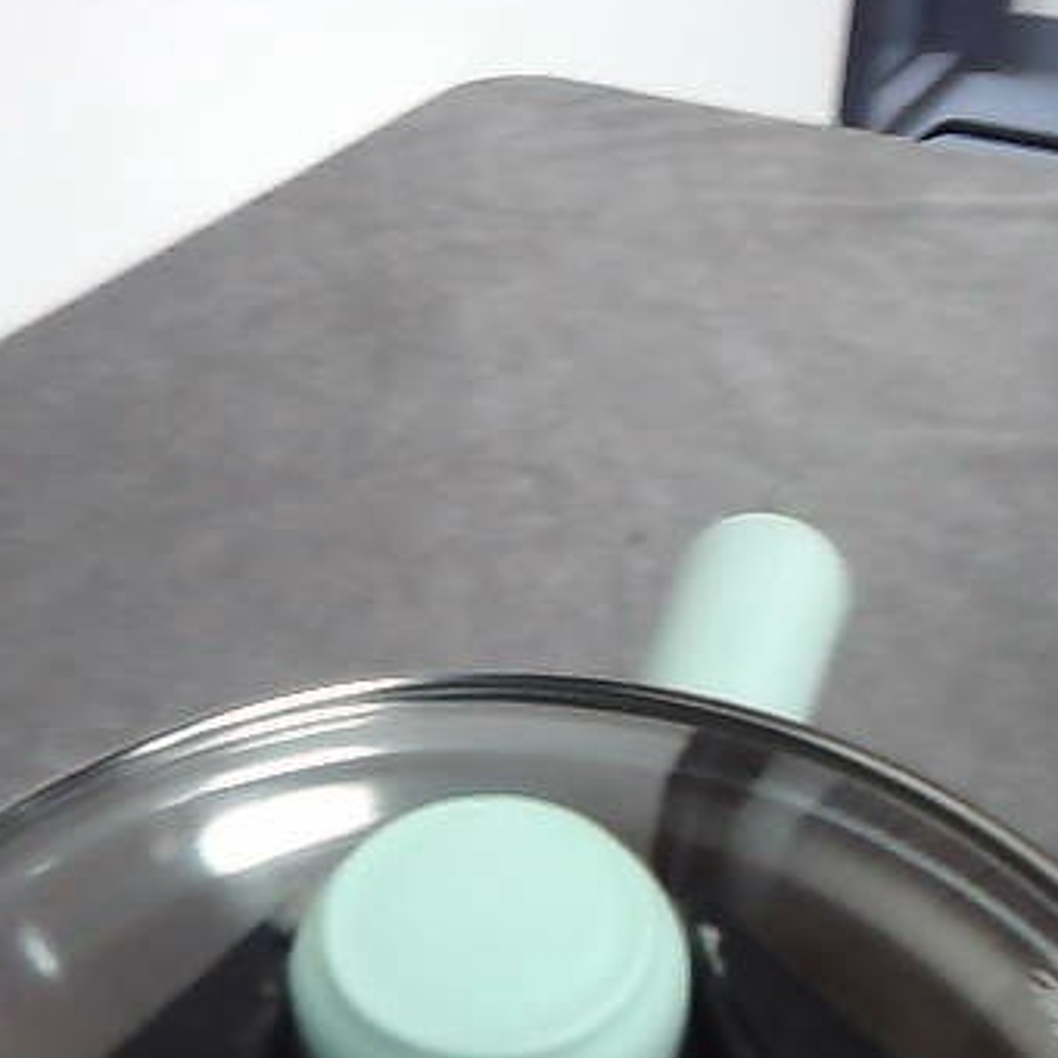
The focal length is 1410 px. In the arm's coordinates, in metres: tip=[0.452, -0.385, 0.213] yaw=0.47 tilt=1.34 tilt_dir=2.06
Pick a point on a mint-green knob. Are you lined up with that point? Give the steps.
Mint-green knob: pixel (493, 966)
Going straight down, the gripper lands at: (507, 945)
Error right in the image: about 0.000 m
Error up in the image: about -0.013 m
Image right, in the arm's axes = (cos(yaw), sin(yaw)) = (cos(0.47), sin(0.47)) = (0.892, 0.453)
Image up, in the arm's axes = (-sin(yaw), cos(yaw)) = (-0.453, 0.892)
Move = error right * image right + error up * image up = 0.000 * (0.892, 0.453) + (-0.013) * (-0.453, 0.892) = (0.006, -0.012) m
New position = tip + move = (0.452, -0.385) + (0.006, -0.012) = (0.458, -0.397) m
Length of the move = sqrt(0.006^2 + (-0.012)^2) = 0.013 m
Lined up (within 0.02 m)? 0.013 < 0.02, so yes
